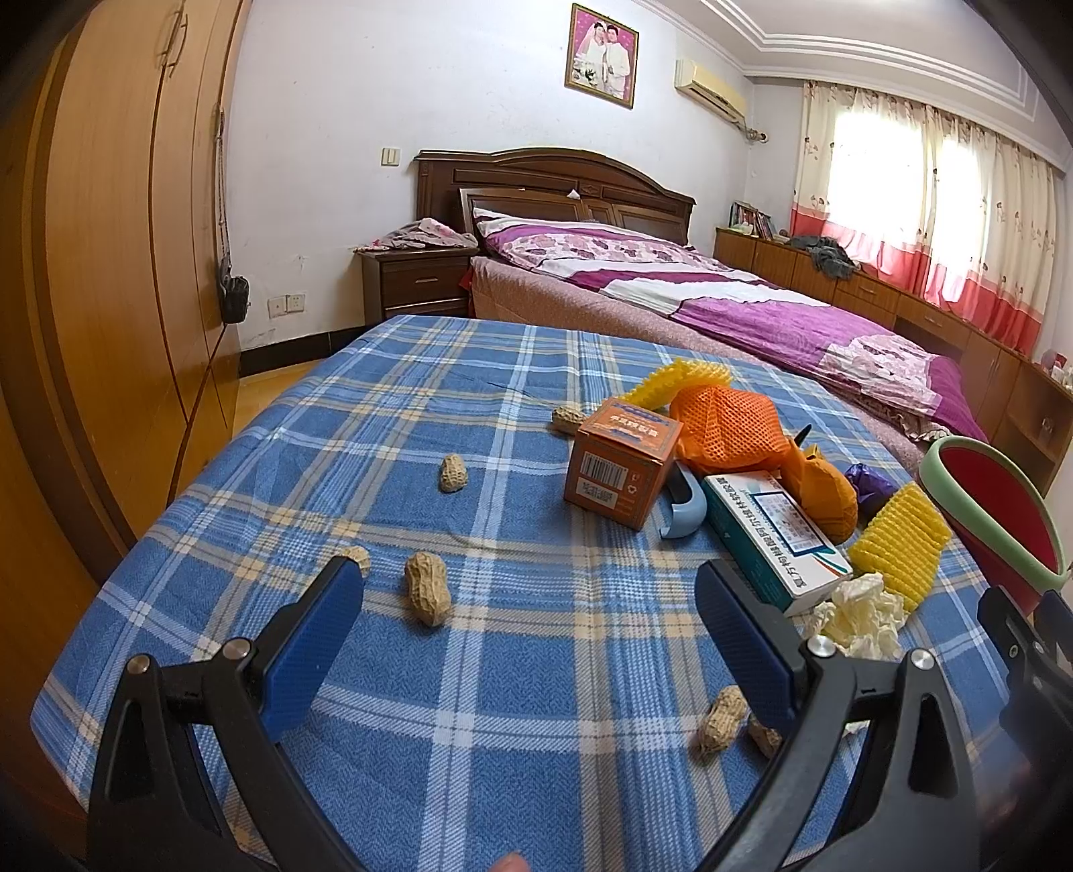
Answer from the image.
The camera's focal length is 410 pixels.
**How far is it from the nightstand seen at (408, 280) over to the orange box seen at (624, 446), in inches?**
It comes to 62.8 inches.

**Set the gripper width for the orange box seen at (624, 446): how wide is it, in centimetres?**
About 4.6 centimetres, judging by the image.

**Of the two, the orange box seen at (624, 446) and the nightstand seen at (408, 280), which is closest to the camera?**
The orange box is closer.

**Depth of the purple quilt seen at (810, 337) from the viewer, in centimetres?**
Its depth is about 77.1 centimetres.

